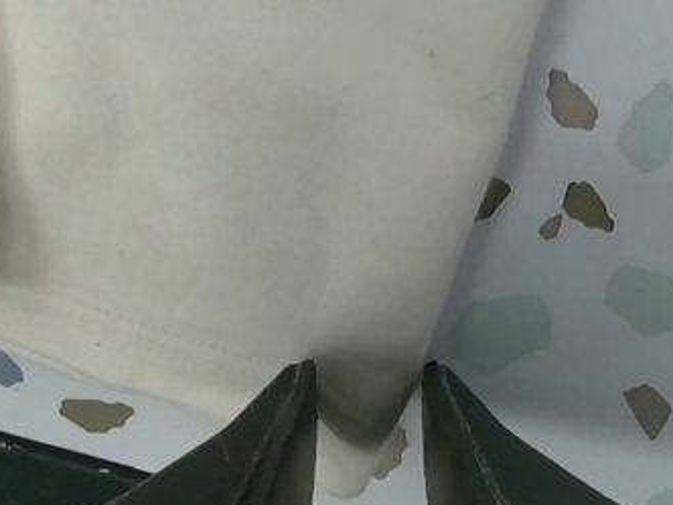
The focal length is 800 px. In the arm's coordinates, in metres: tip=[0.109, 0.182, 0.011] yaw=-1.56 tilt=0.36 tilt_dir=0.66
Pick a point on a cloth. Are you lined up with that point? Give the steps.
Cloth: at (244, 13)
Going straight down, the gripper lands at: (368, 382)
Gap right in the picture ≈ -0.017 m
Gap up in the picture ≈ 0.067 m
Picture right, in the arm's axes = (cos(yaw), sin(yaw)) = (cos(-1.56), sin(-1.56)) = (0.011, -1.000)
Picture up, in the arm's axes = (-sin(yaw), cos(yaw)) = (1.000, 0.011)
Move = gap right × picture right + gap up × picture up = -0.017 × (0.011, -1.000) + 0.067 × (1.000, 0.011) = (0.067, 0.018) m
Goal = tip + move = (0.109, 0.182) + (0.067, 0.018) = (0.176, 0.200) m
Length of the move = √(0.067² + 0.018²) = 0.069 m
Lined up (within 0.02 m)? 0.069 ≥ 0.02, so no
